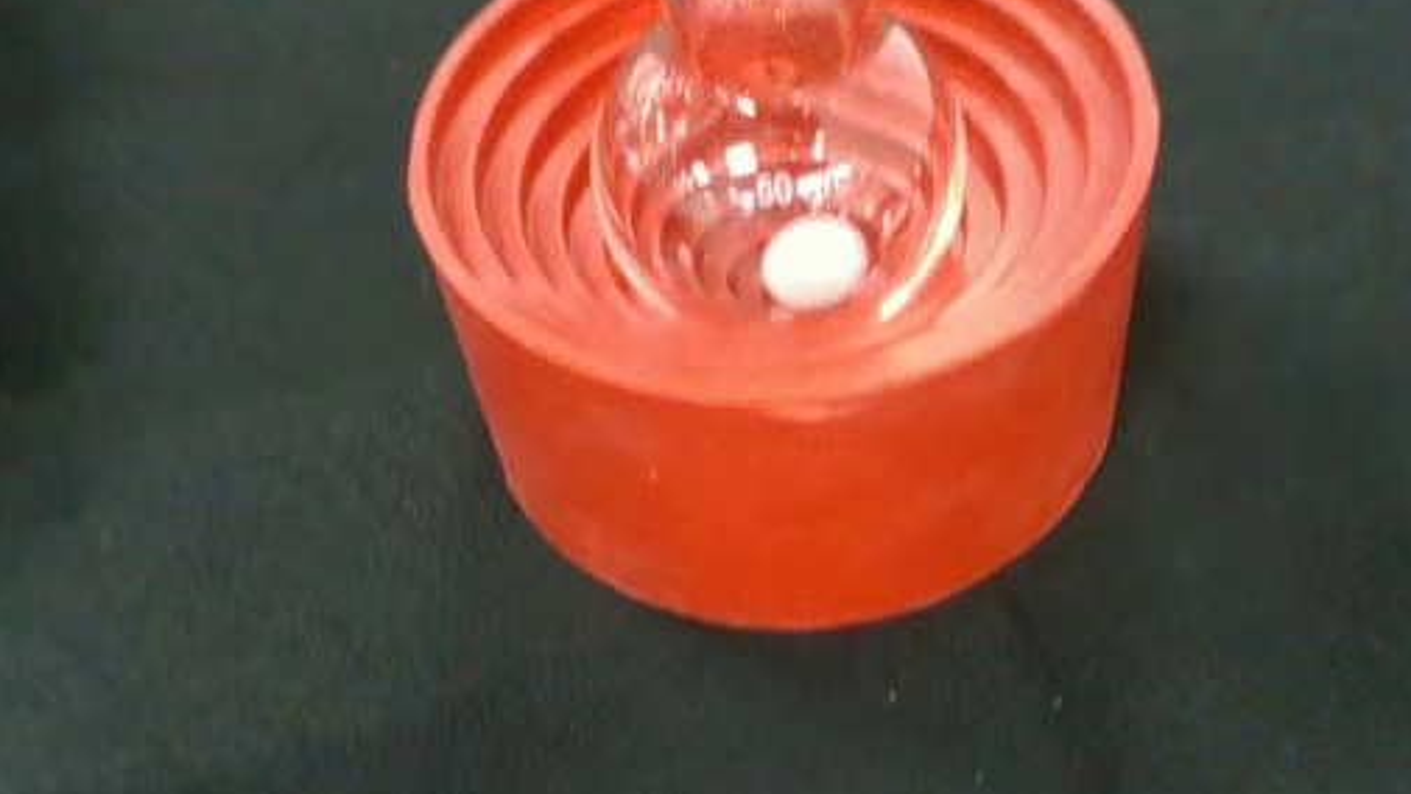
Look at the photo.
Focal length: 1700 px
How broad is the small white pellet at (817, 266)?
1.2 centimeters
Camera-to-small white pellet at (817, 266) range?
20.5 centimeters
